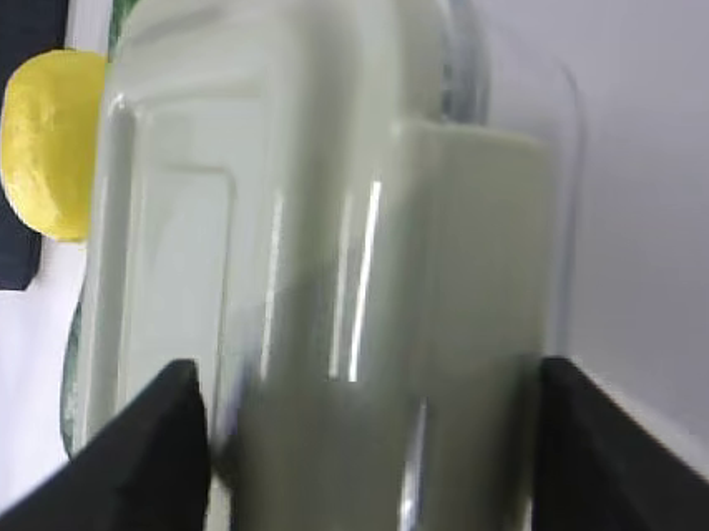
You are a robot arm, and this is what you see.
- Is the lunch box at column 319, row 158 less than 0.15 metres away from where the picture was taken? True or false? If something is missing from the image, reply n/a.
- true
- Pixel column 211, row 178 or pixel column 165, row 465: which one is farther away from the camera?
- pixel column 211, row 178
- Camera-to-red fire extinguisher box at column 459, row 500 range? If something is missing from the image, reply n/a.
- n/a
